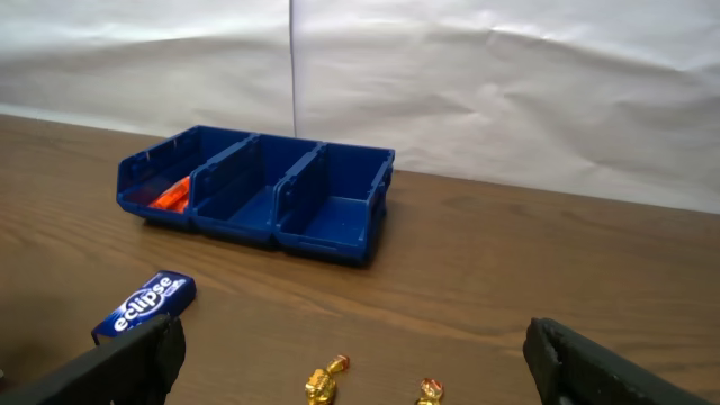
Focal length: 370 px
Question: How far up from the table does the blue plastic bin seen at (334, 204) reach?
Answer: 3.3 inches.

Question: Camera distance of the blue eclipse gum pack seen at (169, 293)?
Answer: 12.3 inches.

